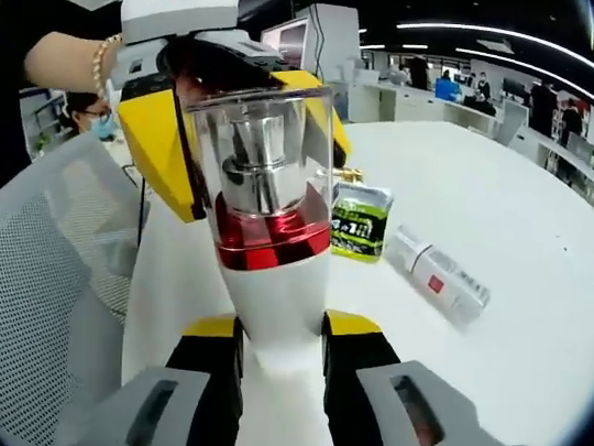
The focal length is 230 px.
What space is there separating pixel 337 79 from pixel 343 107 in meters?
0.555

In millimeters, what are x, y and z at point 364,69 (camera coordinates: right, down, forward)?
(1119, -2404, 3015)

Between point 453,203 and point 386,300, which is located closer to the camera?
point 386,300

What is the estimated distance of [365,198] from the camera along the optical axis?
319 mm

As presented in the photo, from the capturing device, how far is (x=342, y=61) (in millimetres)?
3482

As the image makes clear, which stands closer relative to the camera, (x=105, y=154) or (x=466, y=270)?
(x=466, y=270)

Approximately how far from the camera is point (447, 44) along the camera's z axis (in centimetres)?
343.9

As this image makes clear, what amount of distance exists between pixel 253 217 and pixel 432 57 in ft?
20.902

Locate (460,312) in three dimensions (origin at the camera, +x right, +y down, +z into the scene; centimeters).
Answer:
(14.2, 7.8, 15.5)

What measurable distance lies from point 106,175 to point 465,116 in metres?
3.005

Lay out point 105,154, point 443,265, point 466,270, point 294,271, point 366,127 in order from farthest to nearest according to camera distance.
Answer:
point 366,127, point 105,154, point 466,270, point 443,265, point 294,271

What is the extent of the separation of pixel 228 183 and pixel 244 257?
0.023 meters

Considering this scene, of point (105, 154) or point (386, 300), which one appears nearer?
point (386, 300)

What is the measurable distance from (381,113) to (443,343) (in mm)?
4093

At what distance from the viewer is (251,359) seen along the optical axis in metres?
0.151

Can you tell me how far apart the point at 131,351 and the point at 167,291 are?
76 millimetres

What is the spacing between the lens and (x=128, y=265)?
0.241 meters

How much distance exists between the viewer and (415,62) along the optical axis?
351.0 centimetres

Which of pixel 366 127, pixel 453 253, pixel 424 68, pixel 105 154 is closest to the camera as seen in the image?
pixel 453 253

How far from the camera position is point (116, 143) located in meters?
0.586

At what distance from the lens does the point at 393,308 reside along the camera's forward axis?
0.181m

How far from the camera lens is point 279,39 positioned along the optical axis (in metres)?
0.658

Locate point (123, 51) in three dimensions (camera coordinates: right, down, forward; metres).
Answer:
(-0.104, -0.104, 0.082)
